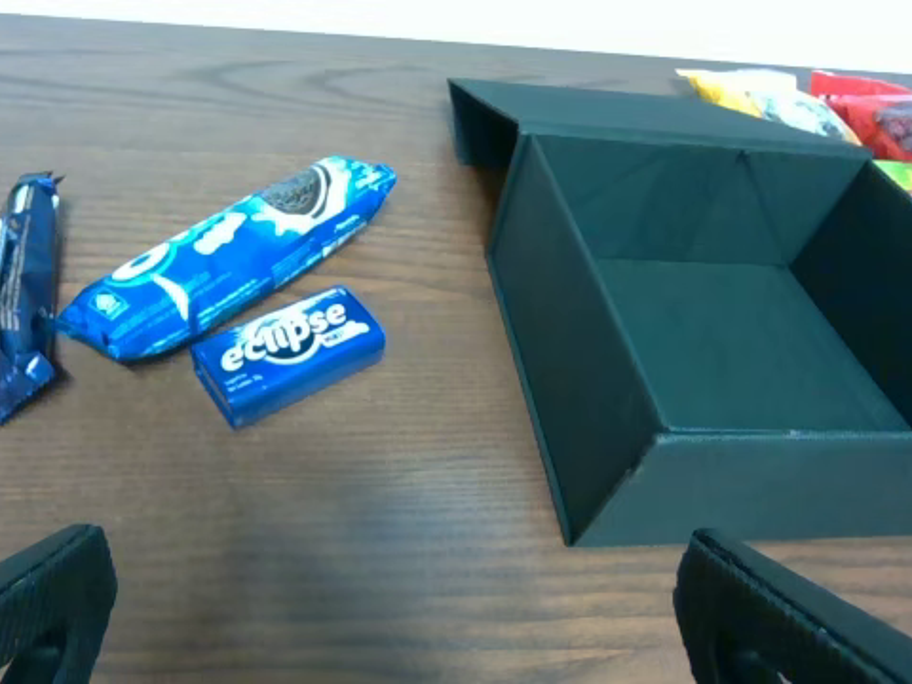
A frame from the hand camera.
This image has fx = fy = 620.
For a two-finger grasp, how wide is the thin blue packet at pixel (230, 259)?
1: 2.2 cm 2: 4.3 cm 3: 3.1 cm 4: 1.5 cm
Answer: 2
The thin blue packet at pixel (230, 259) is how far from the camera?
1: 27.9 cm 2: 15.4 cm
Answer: 1
